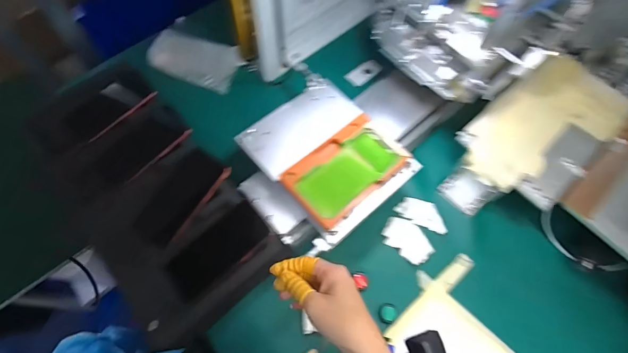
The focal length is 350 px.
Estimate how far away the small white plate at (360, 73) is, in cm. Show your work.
Endpoints: (349, 83), (378, 63)
Physical size ≈ 8.0 cm
Size in the image = √((378 − 349)² + (83 − 63)²) = 35 px
Depth = focal length × physical size / size in the image = 350 × 8.0 / 35 = 80.0 cm
